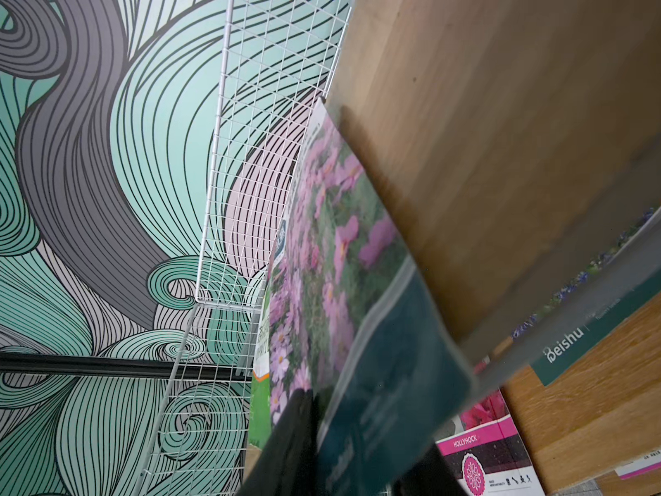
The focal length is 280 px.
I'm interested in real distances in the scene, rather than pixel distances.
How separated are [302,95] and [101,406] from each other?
0.770m

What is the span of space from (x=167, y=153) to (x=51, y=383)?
0.634m

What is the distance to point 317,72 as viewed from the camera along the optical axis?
13.54 inches

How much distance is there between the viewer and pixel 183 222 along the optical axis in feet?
1.509

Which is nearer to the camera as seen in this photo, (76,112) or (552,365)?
(552,365)

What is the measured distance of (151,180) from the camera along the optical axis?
1.338ft

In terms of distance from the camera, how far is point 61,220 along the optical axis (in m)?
0.437

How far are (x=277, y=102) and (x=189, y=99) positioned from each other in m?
0.105

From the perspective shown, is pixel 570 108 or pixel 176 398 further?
pixel 176 398

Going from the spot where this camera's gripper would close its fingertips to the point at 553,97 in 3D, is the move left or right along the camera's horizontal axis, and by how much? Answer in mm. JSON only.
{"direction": "right", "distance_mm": 31}

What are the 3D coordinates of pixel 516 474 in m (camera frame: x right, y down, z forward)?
(0.120, 0.136, 0.173)

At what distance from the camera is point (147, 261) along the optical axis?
508mm

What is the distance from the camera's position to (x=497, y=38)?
0.052 metres

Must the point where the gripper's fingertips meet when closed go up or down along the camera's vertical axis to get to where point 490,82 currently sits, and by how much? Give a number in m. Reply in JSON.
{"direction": "up", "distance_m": 0.080}

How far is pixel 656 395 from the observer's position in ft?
0.404

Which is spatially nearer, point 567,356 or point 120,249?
point 567,356

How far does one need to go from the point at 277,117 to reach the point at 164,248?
0.292 metres

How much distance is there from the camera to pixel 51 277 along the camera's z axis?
1.681ft

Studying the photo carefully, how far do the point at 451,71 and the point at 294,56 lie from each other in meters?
0.328

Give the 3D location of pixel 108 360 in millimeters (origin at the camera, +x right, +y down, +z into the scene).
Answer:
(-531, 252, 702)

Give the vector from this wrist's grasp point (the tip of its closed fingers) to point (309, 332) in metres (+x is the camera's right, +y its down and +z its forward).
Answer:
(-0.014, -0.019, 0.012)

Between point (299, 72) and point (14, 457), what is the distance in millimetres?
838

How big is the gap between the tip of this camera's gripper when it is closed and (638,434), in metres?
0.153

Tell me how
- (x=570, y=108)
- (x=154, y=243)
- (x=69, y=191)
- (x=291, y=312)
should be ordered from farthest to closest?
1. (x=154, y=243)
2. (x=69, y=191)
3. (x=291, y=312)
4. (x=570, y=108)

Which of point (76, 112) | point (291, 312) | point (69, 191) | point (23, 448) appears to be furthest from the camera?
point (23, 448)

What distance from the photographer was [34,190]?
401mm

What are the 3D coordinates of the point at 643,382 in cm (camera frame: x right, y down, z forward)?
(15.2, 6.1, 12.7)
